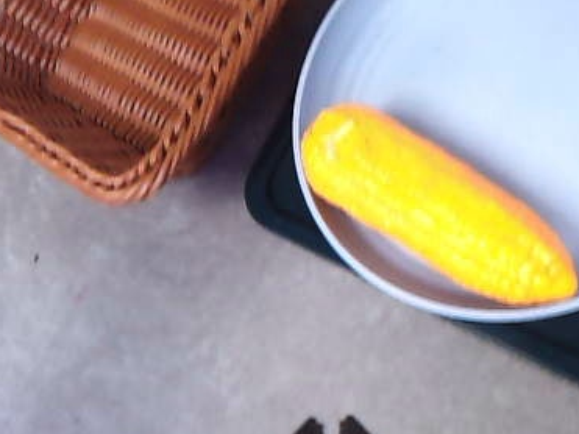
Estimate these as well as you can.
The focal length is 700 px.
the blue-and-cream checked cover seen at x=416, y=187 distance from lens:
no blue-and-cream checked cover in this image
brown wicker basket position in the image:
x=111, y=52
depth at the blue plate seen at x=564, y=39:
13.0 in
the yellow-orange corn seen at x=436, y=202 range from camera:
11.4 in
